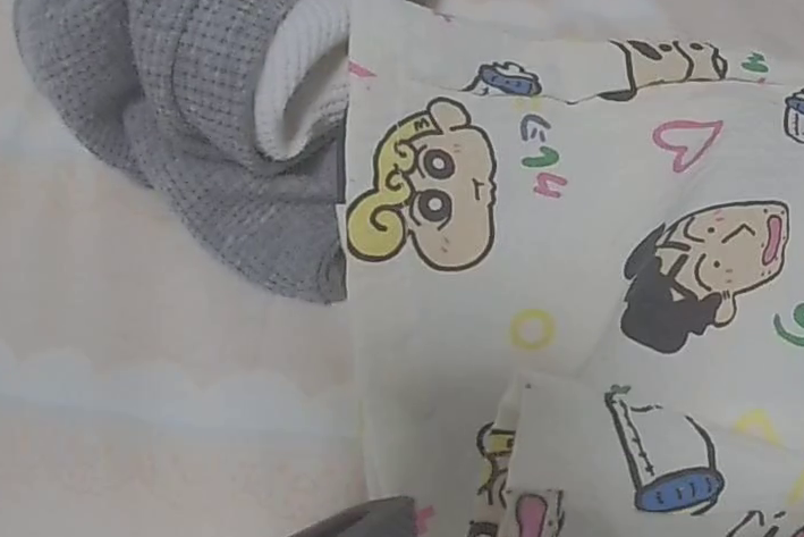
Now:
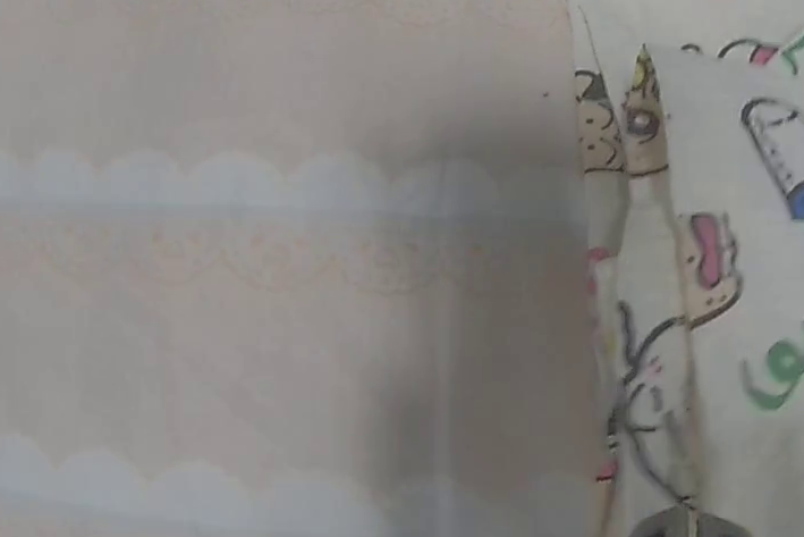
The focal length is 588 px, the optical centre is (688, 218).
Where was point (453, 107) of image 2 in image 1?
out of view
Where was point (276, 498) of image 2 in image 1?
out of view
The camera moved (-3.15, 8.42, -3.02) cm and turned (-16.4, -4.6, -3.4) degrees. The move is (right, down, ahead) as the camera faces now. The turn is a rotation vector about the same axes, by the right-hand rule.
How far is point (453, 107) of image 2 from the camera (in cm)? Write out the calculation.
In image 1: out of view, so can't triangulate
Estimated depth ~ 15.2 cm
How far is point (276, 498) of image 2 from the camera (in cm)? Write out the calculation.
In image 1: out of view, so can't triangulate
Estimated depth ~ 11.2 cm
